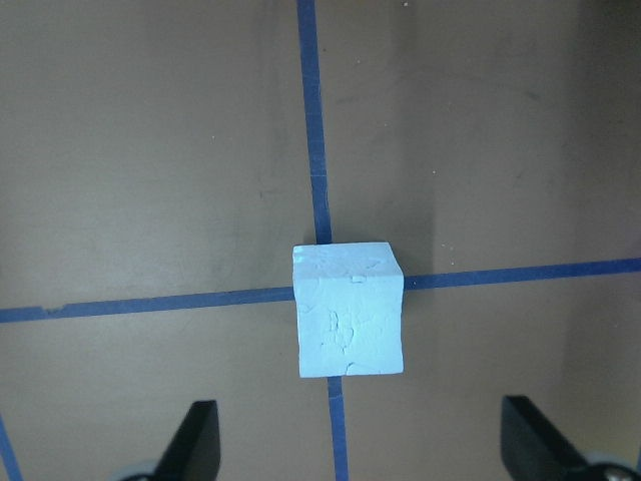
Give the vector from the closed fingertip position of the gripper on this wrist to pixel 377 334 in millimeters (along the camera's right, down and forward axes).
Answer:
(17, -8, 89)

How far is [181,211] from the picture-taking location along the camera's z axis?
0.924 feet

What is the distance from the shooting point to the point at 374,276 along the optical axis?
240mm

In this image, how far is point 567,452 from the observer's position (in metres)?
0.111

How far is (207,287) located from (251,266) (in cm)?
3.2

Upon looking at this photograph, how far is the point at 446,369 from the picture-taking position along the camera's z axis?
0.323m

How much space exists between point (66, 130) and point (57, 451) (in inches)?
9.10

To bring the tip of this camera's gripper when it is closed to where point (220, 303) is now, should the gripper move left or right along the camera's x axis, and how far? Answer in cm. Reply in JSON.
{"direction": "left", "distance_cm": 7.8}

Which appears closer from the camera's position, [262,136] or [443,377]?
[262,136]

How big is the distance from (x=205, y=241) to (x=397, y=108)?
13.9 cm

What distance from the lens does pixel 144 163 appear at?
27.2 cm

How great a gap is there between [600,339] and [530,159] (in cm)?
14.0

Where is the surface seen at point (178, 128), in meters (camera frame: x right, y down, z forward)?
(-0.082, -0.064, 0.266)

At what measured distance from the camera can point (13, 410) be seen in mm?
323

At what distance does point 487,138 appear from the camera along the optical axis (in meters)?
0.273

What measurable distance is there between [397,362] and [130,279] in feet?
0.564

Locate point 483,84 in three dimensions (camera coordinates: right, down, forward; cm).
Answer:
(9.1, -8.8, 26.3)

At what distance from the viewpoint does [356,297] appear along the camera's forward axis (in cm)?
24.2

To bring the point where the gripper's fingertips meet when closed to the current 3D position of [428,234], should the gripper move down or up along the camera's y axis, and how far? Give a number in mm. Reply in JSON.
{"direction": "up", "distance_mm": 61}

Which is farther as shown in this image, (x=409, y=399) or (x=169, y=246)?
(x=409, y=399)

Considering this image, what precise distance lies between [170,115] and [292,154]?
0.236ft

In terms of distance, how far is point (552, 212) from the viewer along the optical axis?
0.289 meters

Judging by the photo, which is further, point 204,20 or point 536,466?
point 204,20

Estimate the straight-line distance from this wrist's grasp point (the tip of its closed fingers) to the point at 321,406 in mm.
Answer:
180

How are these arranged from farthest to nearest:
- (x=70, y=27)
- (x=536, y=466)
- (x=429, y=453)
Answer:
(x=429, y=453) → (x=70, y=27) → (x=536, y=466)

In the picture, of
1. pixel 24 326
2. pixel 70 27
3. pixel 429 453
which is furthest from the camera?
pixel 429 453

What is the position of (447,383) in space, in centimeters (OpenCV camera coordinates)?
(8.7, 10.0, 32.7)
